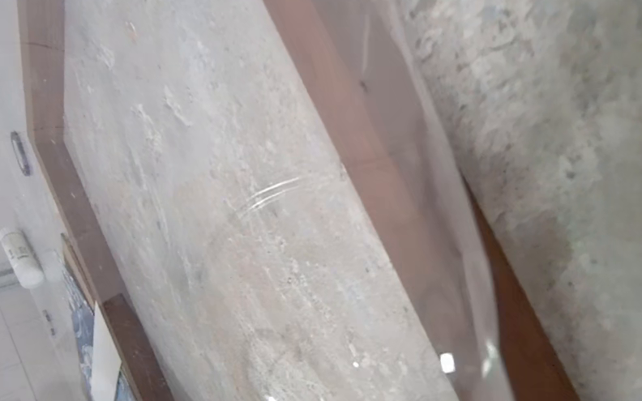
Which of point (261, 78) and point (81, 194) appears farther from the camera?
point (81, 194)

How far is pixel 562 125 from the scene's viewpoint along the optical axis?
0.09 m

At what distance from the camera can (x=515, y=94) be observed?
0.10 meters

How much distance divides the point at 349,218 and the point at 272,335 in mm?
83

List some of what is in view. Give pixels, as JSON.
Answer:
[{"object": "clear sheet", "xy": [330, 332]}]

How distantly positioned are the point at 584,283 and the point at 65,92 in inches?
14.50

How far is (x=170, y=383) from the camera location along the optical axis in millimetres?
368

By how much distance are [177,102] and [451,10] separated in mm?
154

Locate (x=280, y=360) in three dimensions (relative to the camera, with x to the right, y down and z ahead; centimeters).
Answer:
(-1.4, 5.9, 21.6)

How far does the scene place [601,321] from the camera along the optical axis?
0.09m

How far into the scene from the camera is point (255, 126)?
7.34 inches

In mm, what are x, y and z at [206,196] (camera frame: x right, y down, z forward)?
(-43, 0, 237)

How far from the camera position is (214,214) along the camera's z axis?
0.24 meters

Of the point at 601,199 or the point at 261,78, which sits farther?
the point at 261,78

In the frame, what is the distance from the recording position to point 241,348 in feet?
0.82

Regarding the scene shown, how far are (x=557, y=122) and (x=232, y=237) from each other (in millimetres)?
156

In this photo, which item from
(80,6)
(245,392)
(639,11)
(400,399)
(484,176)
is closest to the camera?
(639,11)

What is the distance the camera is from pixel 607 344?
0.293ft
